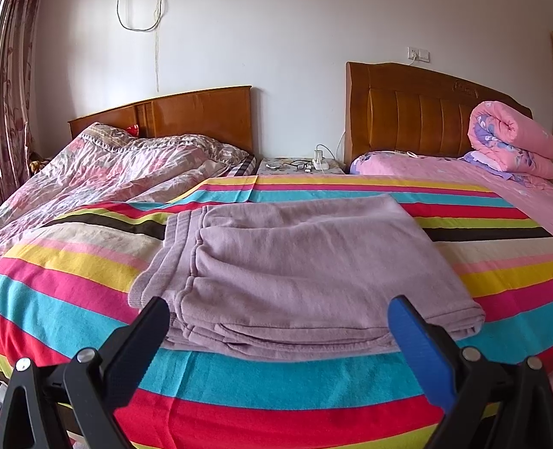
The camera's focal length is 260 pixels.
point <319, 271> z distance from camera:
10.0 inches
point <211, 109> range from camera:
62.6 inches
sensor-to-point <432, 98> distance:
55.8 inches
